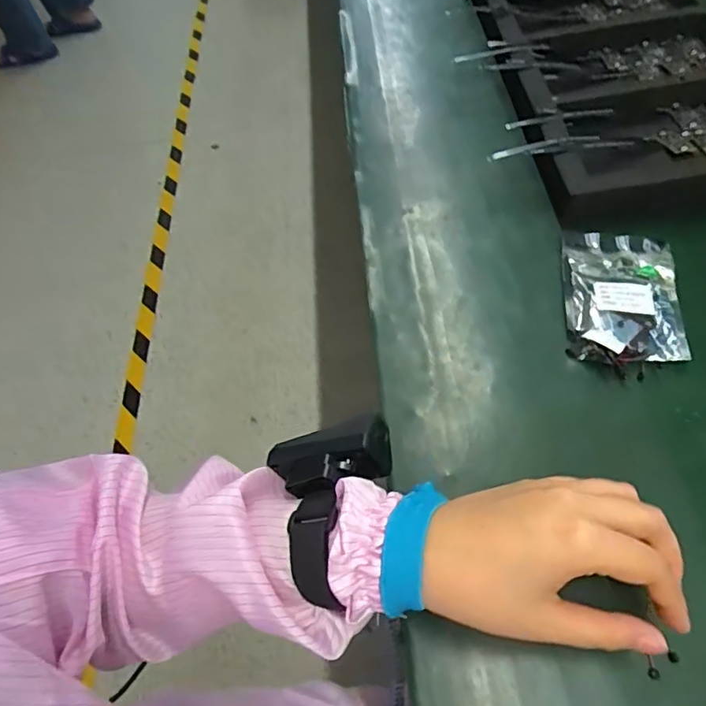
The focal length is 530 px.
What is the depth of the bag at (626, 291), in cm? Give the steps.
Edges: (623, 235), (623, 366)
True size ~ 9.8 cm
Size in the image = 366 - 235 = 131 px
Depth = focal length * true size / size in the image = 530 * 9.8 / 131 = 39.6 cm
